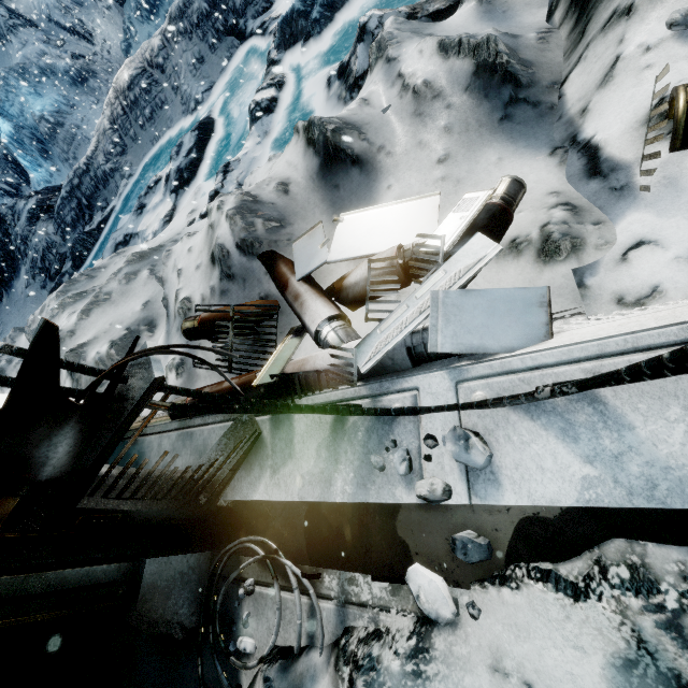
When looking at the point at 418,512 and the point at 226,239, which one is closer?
the point at 418,512

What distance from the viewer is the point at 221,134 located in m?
8.66

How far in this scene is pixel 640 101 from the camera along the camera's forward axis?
1830 millimetres

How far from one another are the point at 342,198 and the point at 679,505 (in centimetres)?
310

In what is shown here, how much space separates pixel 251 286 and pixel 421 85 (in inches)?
92.8

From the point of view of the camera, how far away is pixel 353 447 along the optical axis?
184cm

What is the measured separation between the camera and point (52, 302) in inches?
333

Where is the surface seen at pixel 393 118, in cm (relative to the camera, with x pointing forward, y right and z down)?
(321, 47, -210)

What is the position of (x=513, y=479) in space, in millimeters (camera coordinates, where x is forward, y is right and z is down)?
(1366, 672, 540)

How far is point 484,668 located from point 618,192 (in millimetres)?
2215

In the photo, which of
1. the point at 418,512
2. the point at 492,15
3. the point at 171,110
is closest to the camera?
the point at 418,512

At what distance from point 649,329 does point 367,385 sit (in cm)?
124

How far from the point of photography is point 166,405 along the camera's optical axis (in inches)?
68.1

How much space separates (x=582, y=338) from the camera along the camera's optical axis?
4.67 ft

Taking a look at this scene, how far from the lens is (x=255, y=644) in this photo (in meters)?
1.76

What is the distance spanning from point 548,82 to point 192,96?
452 inches

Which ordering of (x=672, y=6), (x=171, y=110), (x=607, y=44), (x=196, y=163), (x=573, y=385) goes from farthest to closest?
(x=171, y=110)
(x=196, y=163)
(x=607, y=44)
(x=672, y=6)
(x=573, y=385)

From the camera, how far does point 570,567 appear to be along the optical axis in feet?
3.83

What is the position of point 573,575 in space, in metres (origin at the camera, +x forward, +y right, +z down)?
(1.14, 0.76, 0.77)

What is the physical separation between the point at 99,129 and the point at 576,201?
1766 centimetres

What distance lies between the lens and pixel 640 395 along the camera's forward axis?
1230 mm

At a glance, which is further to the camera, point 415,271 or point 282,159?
point 282,159

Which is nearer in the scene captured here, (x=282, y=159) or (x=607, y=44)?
(x=607, y=44)
